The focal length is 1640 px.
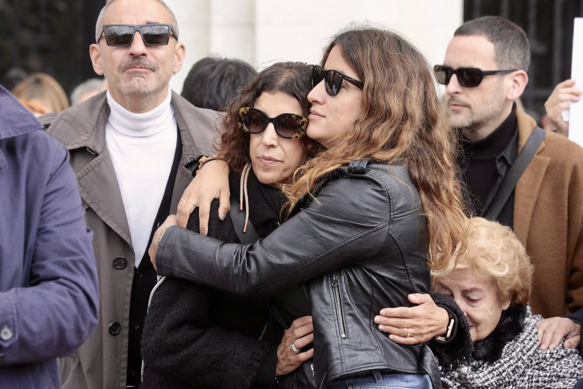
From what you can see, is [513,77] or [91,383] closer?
[91,383]

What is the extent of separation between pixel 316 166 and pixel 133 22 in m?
2.04

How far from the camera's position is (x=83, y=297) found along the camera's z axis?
3.68m

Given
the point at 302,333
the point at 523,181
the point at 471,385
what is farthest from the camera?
the point at 523,181

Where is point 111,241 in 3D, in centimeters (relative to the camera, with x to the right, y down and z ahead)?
(-67, 17, 606)

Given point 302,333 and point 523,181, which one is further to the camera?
point 523,181

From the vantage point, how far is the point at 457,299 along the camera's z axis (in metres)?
6.21

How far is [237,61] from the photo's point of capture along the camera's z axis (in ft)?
25.8

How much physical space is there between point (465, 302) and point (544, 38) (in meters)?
10.1

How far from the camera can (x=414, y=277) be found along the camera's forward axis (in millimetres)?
4768

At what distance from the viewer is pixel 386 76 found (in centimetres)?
490

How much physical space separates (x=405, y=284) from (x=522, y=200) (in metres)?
2.86

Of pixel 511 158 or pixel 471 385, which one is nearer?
pixel 471 385

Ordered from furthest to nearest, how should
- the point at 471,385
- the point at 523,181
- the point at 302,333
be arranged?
the point at 523,181
the point at 471,385
the point at 302,333

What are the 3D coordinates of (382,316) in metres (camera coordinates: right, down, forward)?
(0.26, 0.34, 4.62)

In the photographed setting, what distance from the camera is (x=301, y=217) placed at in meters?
4.55

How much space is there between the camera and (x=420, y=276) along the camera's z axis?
4.83m

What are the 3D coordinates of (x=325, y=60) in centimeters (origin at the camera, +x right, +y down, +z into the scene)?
(11, -43, 527)

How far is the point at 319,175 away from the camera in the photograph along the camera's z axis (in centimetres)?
464

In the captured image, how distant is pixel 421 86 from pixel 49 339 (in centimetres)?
187

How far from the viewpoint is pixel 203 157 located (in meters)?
5.85

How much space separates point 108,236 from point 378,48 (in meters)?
1.56

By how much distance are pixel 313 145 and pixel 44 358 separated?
179 centimetres
